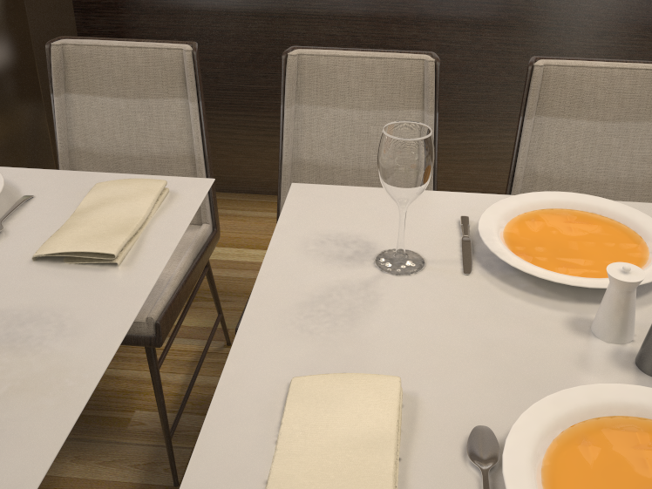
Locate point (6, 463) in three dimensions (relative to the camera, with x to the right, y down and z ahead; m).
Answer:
(-0.36, 0.24, 0.88)

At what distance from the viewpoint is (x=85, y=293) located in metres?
1.17

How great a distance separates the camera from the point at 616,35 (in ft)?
8.76

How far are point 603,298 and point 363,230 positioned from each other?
435 millimetres

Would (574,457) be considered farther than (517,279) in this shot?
No

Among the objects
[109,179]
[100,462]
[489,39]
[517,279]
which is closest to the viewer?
[517,279]

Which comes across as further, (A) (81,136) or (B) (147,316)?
(A) (81,136)

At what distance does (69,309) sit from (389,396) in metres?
0.50

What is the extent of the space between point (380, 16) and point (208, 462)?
7.12ft

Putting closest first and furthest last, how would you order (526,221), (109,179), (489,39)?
(526,221) → (109,179) → (489,39)

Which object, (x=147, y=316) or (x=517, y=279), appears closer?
(x=517, y=279)

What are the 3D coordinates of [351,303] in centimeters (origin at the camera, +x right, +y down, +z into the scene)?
(4, 9, 115)

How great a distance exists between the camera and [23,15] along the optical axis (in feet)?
7.51

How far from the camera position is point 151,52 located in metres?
1.82

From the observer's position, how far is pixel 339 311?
1131mm

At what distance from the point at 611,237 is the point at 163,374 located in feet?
4.44

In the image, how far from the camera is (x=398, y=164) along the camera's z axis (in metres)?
1.12

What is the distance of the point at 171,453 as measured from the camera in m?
1.79

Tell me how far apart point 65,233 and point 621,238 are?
0.93 m

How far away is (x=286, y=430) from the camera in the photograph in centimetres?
91

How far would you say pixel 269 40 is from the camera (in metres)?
2.83

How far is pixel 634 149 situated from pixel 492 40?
1098 mm

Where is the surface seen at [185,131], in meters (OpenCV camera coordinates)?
(-0.34, -0.28, 1.89)
